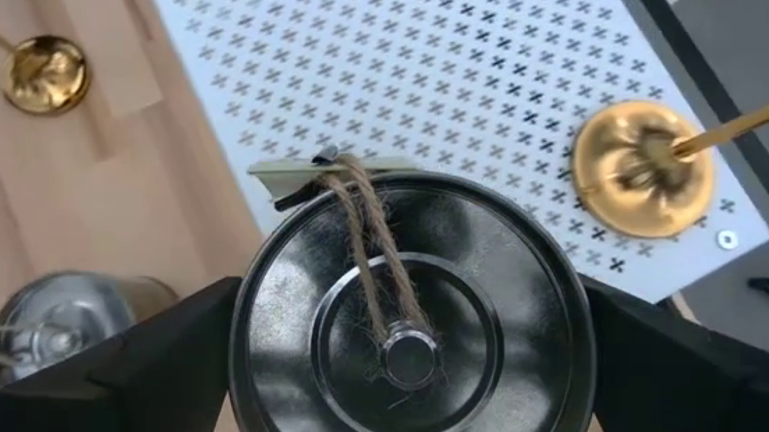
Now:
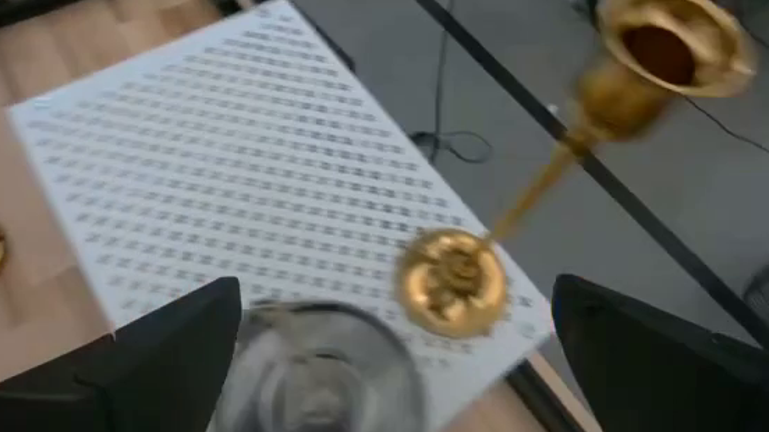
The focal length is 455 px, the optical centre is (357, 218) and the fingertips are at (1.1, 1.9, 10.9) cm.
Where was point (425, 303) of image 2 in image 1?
[603, 190]
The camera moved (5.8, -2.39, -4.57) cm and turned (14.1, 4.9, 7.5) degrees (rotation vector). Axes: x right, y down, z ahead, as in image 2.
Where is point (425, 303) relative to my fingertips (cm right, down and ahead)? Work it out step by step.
Same point in image 1: (603, 190)
Lens distortion: small
Corrected for the turn = (603, 190) rotated by (-14.1, -4.9, -7.5) degrees = (558, 273)
Shift in x = 558 - 425 = 133 px
Pixels from centre = 558 - 357 = 201 px
Depth = (focal length * move right - pixels from centre * move ahead) / shift = (455 * 5.8 - 201 * (-4.57)) / 133 = (2639 - (-918.57)) / 133 = 3557.57 / 133 = 26.7 cm
Right of the camera = (x - centre x) * depth / focal length = (425 - 357) * 26.7 / 455 = 4.0 cm
Down from the camera = (y - centre y) * depth / focal length = (303 - 218) * 26.7 / 455 = 5.0 cm
Offset = (right, down, depth) - fingertips = (4.0, 5.0, 26.7) - (1.1, 1.9, 10.9) = (2.9, 3.1, 15.8) cm
Would the fingertips close on that exact spot? no
